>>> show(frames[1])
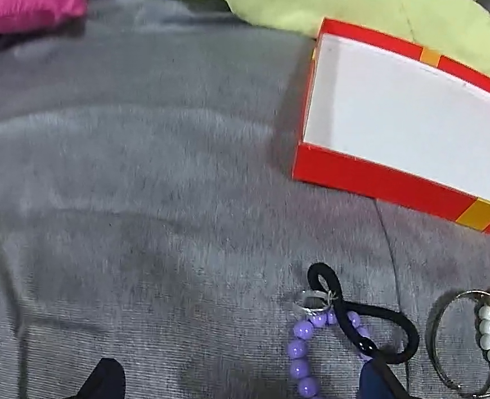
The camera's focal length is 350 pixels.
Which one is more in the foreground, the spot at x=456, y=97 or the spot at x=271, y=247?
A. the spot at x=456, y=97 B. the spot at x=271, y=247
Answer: B
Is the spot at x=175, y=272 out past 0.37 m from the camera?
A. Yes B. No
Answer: B
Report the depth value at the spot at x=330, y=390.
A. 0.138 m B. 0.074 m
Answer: A
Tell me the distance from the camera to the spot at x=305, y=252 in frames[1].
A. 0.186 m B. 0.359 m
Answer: A
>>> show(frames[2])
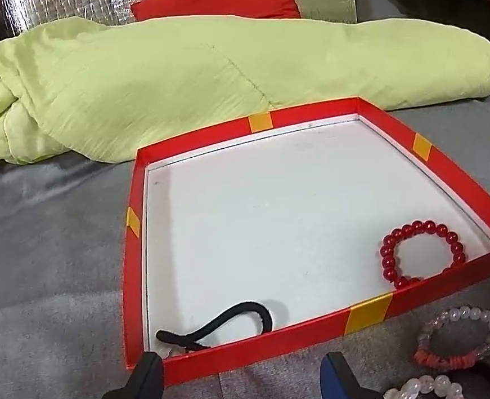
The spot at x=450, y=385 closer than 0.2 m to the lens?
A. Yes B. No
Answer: A
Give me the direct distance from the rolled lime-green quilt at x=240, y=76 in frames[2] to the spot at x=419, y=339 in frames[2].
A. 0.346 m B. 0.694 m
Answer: A
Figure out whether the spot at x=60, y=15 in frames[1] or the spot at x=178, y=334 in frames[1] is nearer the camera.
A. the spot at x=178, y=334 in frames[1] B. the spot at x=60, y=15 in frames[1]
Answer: A
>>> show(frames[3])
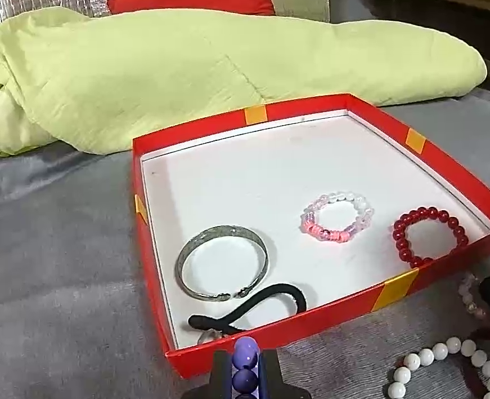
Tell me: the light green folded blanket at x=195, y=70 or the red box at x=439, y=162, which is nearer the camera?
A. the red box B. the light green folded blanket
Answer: A
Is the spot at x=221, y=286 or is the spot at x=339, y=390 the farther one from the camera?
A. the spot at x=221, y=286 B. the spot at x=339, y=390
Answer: A
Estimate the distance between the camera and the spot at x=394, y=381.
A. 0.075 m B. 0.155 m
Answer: B
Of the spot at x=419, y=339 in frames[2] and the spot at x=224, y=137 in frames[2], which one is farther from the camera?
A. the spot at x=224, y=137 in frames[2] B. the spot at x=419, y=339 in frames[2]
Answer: A
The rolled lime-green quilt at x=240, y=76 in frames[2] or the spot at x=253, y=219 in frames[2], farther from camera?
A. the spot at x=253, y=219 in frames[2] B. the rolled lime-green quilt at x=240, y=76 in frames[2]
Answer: B
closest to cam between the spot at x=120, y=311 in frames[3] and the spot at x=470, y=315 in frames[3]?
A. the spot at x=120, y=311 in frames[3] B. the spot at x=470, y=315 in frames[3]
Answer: B
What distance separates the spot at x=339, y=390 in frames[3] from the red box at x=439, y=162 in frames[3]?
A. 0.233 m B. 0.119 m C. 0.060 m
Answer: A
